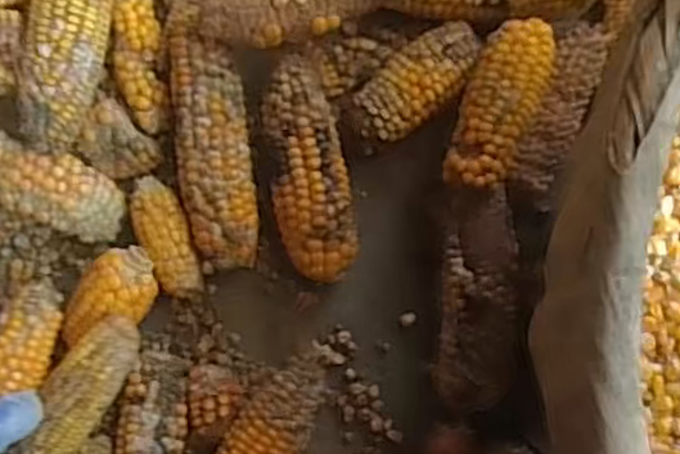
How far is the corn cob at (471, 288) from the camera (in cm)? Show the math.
Edge pixels: (481, 190), (469, 417)
Real size ≈ 14.2 cm
Size in the image = √((481 − 469)² + (417 − 190)²) = 227 px
Focal length ≈ 810 px
Depth = focal length × real size / size in the image = 810 × 14.2 / 227 = 50.7 cm
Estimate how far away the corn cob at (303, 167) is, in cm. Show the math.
Edge pixels: (289, 52), (325, 285)
Real size ≈ 14.4 cm
Size in the image = √((325 − 289)² + (285 − 52)²) = 236 px
Depth = focal length × real size / size in the image = 810 × 14.4 / 236 = 49.4 cm
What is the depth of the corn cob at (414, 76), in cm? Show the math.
Edge pixels: (355, 134), (476, 34)
Real size ≈ 9.6 cm
Size in the image = √((476 − 355)² + (134 − 34)²) = 157 px
Depth = focal length × real size / size in the image = 810 × 9.6 / 157 = 49.5 cm
